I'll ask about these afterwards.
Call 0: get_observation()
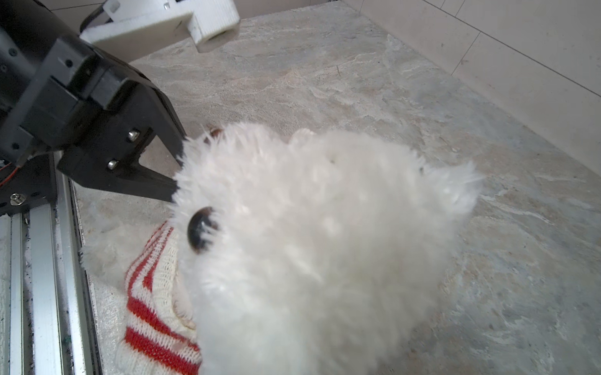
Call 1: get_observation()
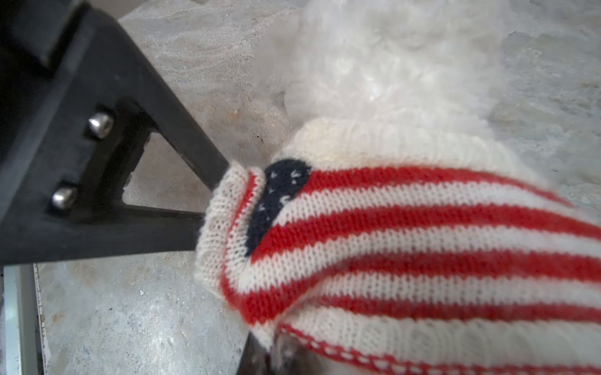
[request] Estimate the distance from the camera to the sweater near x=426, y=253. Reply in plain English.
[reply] 0.079 meters.
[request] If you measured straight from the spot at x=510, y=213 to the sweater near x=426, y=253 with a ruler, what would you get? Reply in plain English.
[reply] It comes to 0.028 meters.
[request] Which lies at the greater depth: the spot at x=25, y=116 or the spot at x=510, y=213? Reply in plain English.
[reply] That's the spot at x=510, y=213.
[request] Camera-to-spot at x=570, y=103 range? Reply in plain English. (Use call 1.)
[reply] The camera is 0.242 meters from the spot at x=570, y=103.
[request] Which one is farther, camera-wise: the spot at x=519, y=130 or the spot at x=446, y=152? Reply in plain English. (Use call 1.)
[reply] The spot at x=519, y=130 is further.
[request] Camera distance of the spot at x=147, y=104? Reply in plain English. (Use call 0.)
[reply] About 0.137 meters from the camera.
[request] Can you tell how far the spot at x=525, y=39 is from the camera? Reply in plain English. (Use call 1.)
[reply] It's 0.283 meters away.
